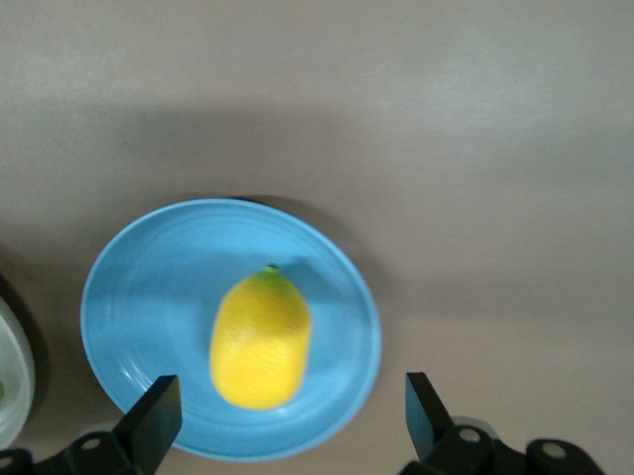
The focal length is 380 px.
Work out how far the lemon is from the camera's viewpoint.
20.9 cm

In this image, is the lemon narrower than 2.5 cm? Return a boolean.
false

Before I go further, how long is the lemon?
8.4 cm

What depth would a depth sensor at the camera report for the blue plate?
26.0 cm

